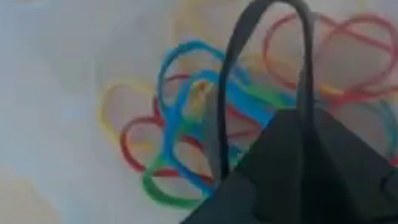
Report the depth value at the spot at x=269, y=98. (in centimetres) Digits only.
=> 19.9
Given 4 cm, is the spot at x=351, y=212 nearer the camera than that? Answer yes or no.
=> no
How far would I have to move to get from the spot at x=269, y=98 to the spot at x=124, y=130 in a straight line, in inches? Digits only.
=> 2.7
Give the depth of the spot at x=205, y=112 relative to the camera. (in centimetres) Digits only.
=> 20.9
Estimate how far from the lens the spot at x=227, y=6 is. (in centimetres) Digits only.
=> 20.2
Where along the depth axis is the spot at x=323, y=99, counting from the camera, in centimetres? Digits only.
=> 19.4
